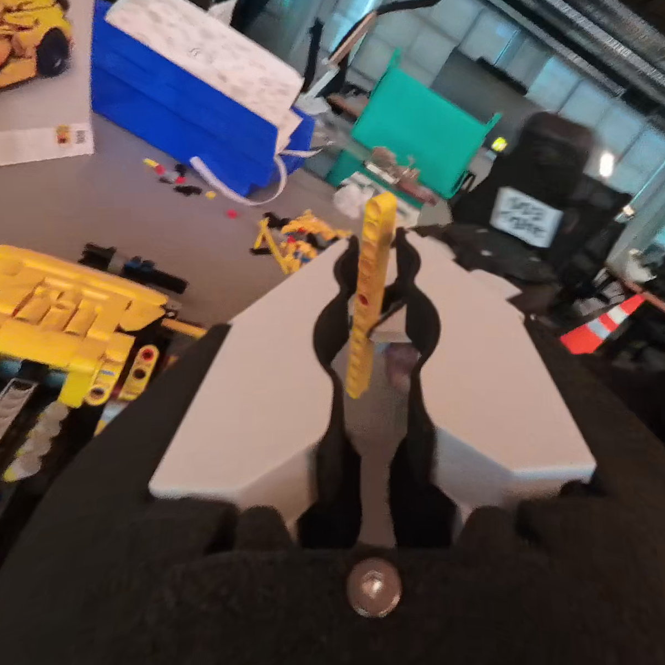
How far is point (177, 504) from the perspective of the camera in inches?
2.69

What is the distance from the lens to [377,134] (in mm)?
1388

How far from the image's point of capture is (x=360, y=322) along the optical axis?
17.0 cm

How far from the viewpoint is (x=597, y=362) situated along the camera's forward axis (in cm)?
41.5

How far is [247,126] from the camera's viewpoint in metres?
0.497

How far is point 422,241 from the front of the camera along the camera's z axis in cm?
12.0

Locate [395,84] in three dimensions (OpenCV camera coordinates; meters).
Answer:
(0.208, -0.798, 1.311)

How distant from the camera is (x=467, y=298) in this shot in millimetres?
99

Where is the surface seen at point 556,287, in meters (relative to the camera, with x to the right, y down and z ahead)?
(0.133, -0.028, 0.245)

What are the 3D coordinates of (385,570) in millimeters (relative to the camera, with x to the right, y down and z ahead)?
(7, 27, 55)

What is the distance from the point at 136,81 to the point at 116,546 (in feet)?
1.868

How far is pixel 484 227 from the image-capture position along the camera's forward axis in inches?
11.40

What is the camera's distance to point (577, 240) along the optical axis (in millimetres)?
1229

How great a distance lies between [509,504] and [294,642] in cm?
3.3
